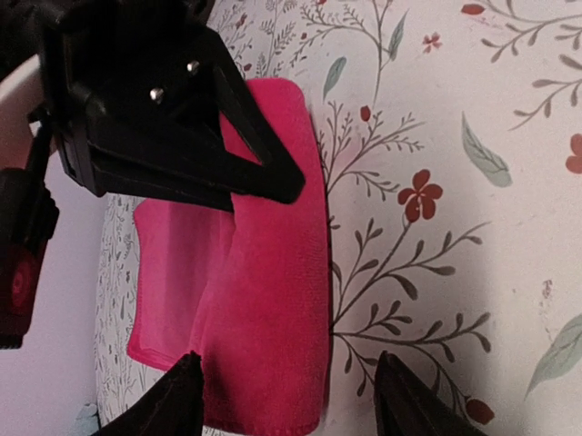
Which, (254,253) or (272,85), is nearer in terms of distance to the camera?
(254,253)

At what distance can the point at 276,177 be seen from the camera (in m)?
0.117

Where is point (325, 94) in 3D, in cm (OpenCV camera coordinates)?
(1.9, -6.2, 15.3)

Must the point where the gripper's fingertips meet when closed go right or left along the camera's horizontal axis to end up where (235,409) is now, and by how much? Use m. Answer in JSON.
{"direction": "left", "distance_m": 0.019}

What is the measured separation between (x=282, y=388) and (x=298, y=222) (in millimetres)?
62

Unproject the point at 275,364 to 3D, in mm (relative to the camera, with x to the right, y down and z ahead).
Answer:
(-4, 53, 100)

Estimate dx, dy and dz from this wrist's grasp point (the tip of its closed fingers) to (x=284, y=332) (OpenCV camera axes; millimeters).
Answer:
(-2, -10, 10)

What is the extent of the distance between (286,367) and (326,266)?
1.70 inches

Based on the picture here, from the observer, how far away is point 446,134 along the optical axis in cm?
10.2

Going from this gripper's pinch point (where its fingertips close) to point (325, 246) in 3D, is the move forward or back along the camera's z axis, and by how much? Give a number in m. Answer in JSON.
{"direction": "forward", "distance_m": 0.031}

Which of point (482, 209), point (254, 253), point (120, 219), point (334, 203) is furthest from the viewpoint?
point (120, 219)

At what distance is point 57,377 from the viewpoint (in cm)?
41.6

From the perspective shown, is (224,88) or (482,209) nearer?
(482,209)

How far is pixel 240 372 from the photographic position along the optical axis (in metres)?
0.098

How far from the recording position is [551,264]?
2.68 inches

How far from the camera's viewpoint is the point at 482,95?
9.2cm

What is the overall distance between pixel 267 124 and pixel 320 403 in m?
0.113

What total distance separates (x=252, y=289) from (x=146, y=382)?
0.243m

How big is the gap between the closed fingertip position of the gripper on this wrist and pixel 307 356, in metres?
0.013

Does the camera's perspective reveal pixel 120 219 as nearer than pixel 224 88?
No

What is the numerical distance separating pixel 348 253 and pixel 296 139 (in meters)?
0.054

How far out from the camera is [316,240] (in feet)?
0.398

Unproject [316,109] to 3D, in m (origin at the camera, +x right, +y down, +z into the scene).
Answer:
(0.015, -0.054, 0.155)

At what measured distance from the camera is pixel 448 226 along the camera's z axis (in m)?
0.096

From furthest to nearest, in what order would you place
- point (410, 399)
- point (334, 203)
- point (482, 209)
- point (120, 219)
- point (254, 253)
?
point (120, 219) > point (334, 203) > point (254, 253) > point (482, 209) > point (410, 399)

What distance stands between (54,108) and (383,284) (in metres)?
0.139

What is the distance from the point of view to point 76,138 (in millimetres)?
95
